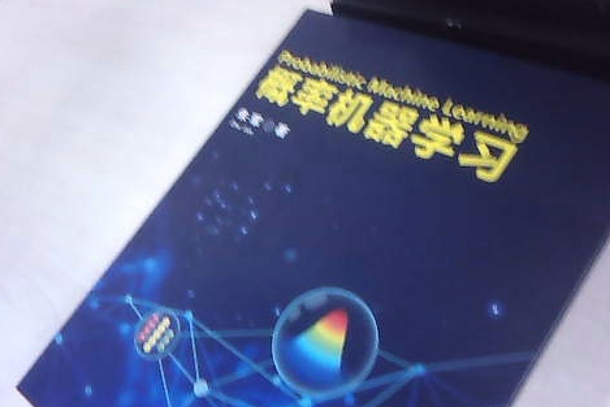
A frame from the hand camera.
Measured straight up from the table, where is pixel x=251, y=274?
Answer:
about 21 mm
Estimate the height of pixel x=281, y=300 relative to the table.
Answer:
about 22 mm
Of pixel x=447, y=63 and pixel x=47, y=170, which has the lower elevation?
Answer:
pixel x=47, y=170
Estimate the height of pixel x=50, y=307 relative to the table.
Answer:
about 0 mm
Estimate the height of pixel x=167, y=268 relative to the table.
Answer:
about 20 mm
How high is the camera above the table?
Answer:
about 258 mm
